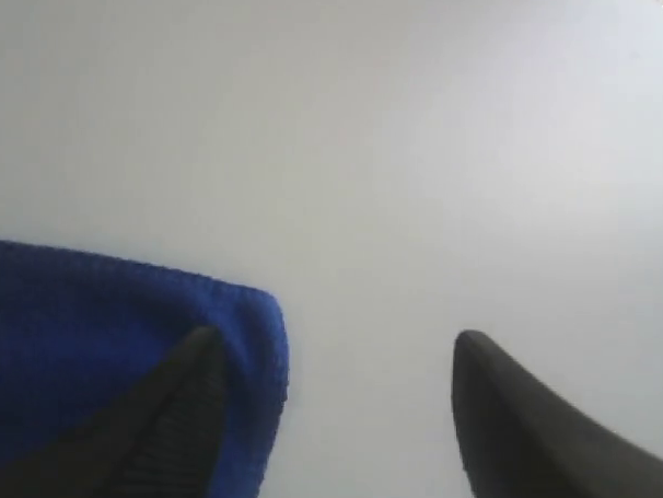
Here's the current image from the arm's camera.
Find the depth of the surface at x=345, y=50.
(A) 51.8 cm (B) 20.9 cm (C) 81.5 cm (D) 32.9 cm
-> B
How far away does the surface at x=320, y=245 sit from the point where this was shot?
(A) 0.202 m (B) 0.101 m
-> A
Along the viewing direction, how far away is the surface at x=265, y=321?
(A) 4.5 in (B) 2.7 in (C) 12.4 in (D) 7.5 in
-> D
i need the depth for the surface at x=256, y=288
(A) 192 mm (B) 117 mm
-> A
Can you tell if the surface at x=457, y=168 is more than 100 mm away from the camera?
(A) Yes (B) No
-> A
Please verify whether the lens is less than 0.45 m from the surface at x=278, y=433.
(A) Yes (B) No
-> A
